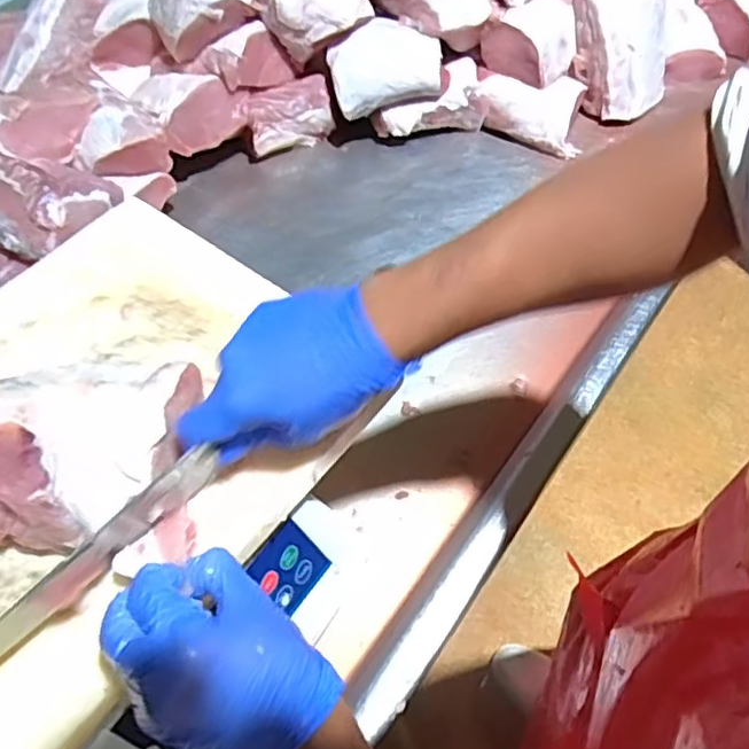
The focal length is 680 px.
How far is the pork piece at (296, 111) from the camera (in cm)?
88.4
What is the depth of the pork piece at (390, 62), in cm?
86.2
